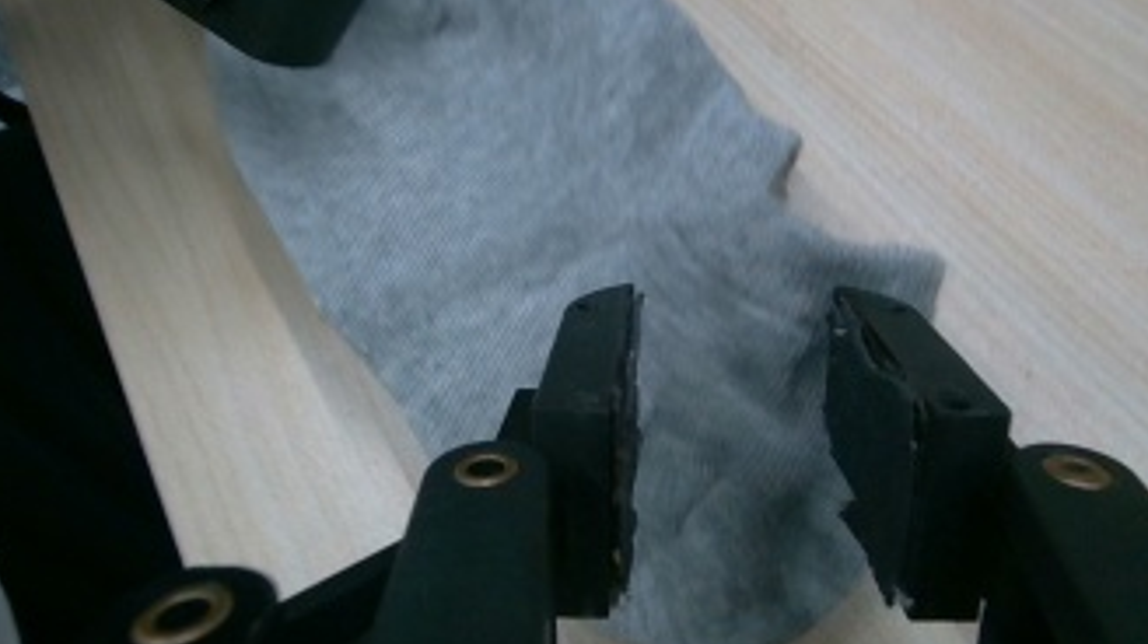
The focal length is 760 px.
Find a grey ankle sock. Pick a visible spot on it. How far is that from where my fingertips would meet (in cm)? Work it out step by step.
Where the fingertips would meet: at (727, 345), depth ~ 11.2 cm
Grey ankle sock: at (523, 155), depth ~ 14.8 cm
Ahead = object depth - fingertip depth = 14.8 - 11.2 = 3.6 cm
Right of the fingertips ~ -3.7 cm
Down from the fingertips ~ -3.5 cm
Total distance = sqrt(ahead**2 + right**2 + down**2) = sqrt(3.6**2 + (-3.7)**2 + (-3.5)**2) = 6.2 cm
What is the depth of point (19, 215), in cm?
24.3
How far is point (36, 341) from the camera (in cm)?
22.5
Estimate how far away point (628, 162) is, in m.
0.14
